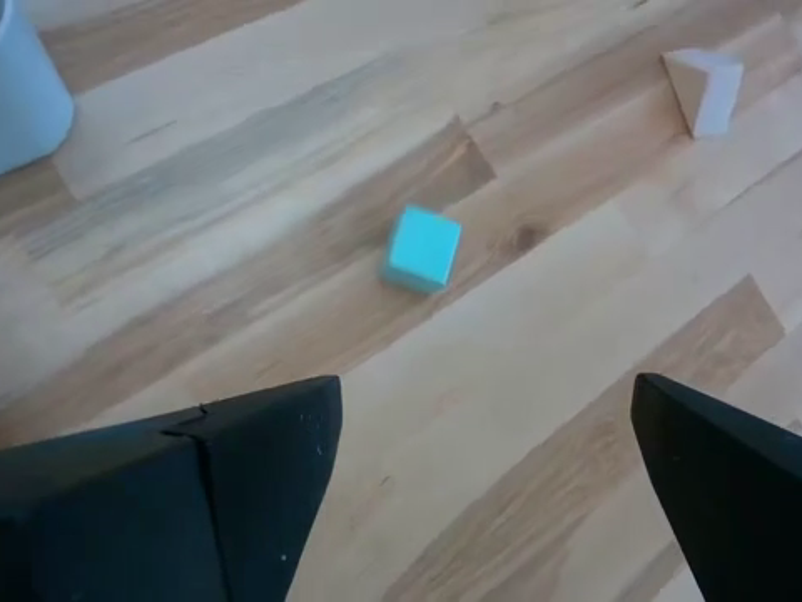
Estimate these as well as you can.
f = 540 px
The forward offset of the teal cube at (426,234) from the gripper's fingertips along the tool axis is 152mm.
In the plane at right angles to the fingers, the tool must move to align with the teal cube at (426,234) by 16mm to the left and 0mm up.
